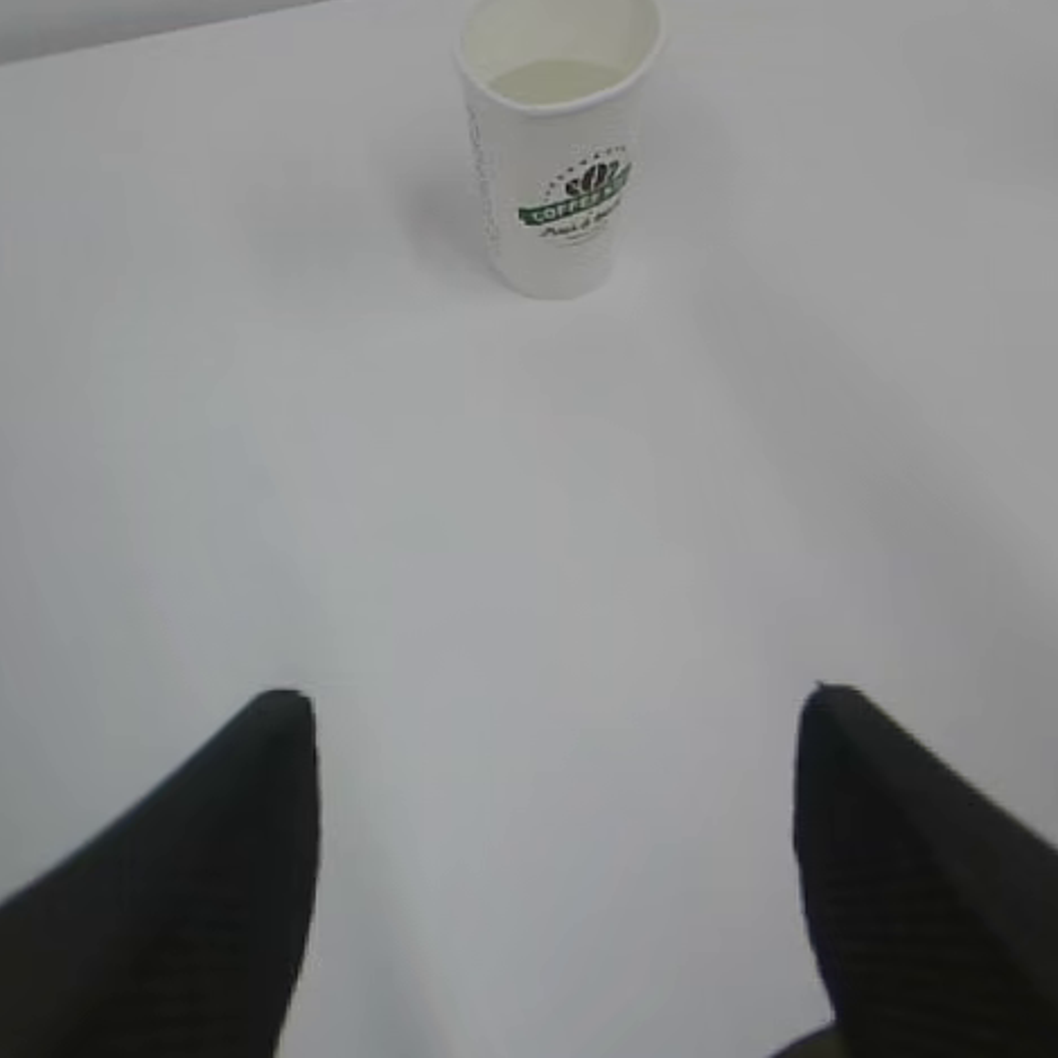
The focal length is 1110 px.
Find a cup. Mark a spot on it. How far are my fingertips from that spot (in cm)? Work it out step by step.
Where the fingertips would meet: at (562, 807), depth ~ 12.0 cm
Cup: at (560, 48), depth ~ 42.6 cm
Ahead = object depth - fingertip depth = 42.6 - 12.0 = 30.6 cm
Right of the fingertips ~ 0.6 cm
Down from the fingertips ~ -20.0 cm
Total distance = sqrt(ahead**2 + right**2 + down**2) = sqrt(30.6**2 + 0.6**2 + (-20.0)**2) = 36.6 cm
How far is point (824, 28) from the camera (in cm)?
56.3
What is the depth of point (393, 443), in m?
0.437
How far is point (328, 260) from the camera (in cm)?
49.0
